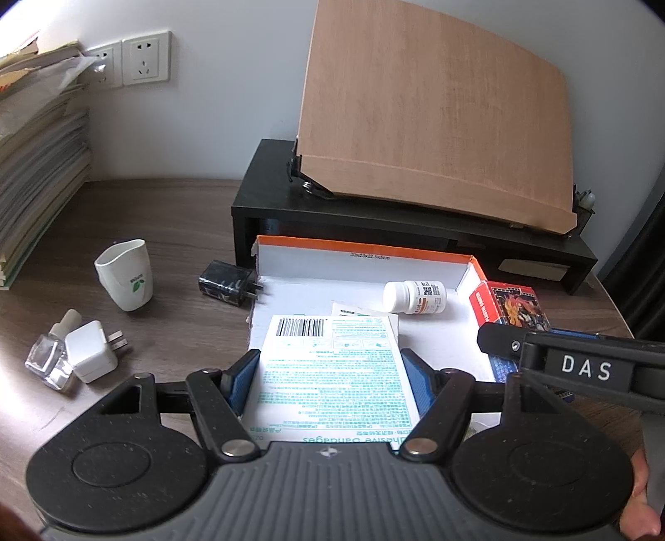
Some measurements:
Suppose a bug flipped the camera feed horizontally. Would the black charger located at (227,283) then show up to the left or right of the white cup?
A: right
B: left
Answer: B
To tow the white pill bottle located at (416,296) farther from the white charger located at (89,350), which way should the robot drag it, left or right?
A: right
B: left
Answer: A
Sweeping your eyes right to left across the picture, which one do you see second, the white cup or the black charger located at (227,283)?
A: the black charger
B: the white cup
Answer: B
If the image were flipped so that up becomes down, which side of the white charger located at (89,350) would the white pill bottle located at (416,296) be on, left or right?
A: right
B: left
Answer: A
